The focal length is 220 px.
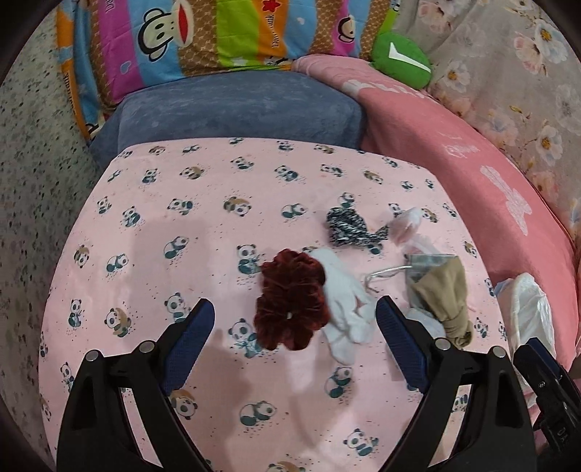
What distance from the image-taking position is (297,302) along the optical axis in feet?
0.58

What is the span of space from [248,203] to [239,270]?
0.304 ft

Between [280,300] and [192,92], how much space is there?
24.23 inches

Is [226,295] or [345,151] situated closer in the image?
[226,295]

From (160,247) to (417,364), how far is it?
25.0 centimetres

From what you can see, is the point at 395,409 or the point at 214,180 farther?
the point at 214,180

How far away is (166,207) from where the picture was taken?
24.9 centimetres

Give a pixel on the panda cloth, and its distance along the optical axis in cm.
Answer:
(182, 225), 23.7 cm

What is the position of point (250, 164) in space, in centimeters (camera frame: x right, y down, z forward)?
(-6.8, -10.9, 31.4)

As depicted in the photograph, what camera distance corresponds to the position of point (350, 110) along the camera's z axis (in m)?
0.59

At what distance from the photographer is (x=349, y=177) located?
0.33 meters

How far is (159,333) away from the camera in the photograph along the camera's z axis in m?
0.17

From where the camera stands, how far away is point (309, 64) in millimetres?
690

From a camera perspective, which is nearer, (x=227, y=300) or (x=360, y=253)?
(x=227, y=300)

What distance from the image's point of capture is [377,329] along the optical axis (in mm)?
203

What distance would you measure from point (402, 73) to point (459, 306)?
114.1 cm

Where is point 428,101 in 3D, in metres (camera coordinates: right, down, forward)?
(0.565, -0.581, 0.698)

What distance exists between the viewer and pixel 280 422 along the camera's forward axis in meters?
0.14
